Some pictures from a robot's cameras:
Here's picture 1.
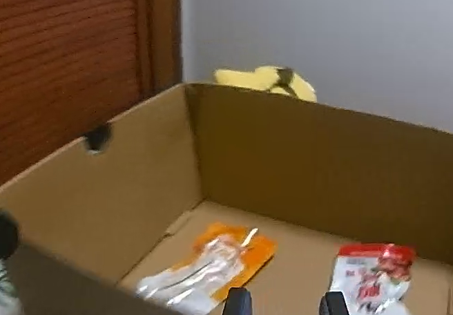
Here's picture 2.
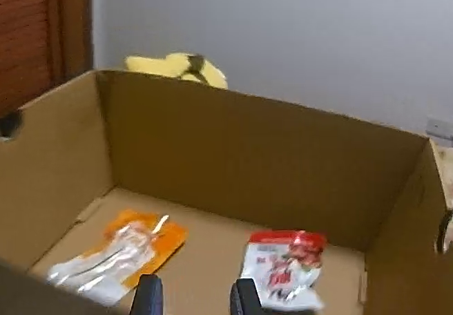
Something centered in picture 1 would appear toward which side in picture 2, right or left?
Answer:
left
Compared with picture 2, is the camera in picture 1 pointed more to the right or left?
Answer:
left
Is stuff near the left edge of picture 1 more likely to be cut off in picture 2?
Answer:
yes
